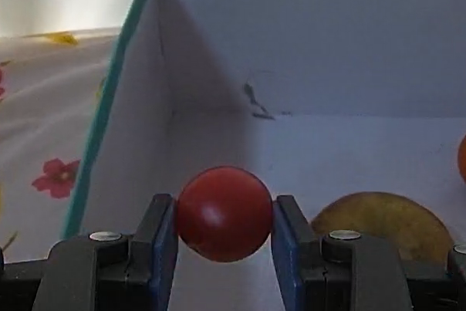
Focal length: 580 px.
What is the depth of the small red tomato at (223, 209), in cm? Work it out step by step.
Real span ≈ 2.4 cm
Edges: (223, 167), (223, 261)
Span in the image = 261 - 167 = 94 px
Depth = focal length × real span / span in the image = 580 × 2.4 / 94 = 14.8 cm
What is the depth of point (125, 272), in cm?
9.7
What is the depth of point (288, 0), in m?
0.29
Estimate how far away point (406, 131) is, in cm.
33.2
